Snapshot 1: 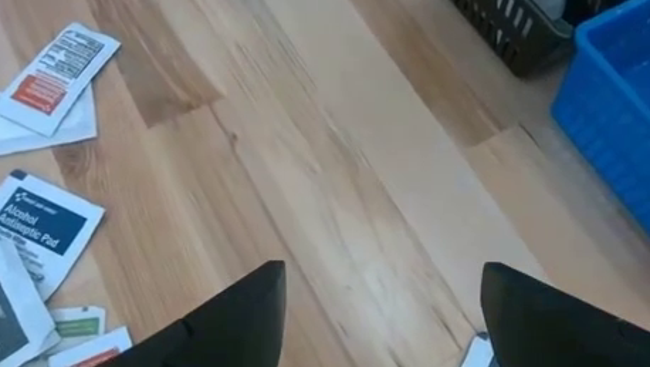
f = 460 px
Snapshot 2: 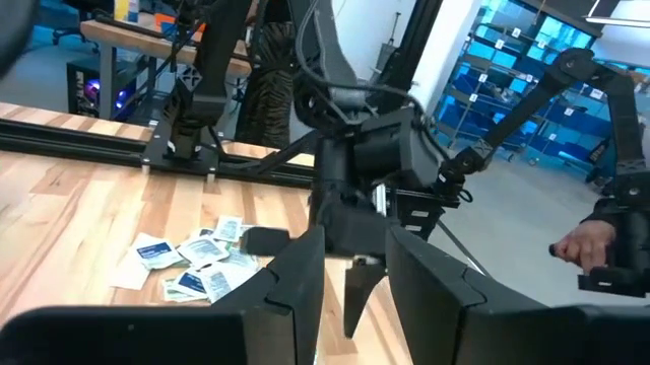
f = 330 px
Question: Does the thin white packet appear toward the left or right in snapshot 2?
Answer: left

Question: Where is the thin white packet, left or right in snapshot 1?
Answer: left

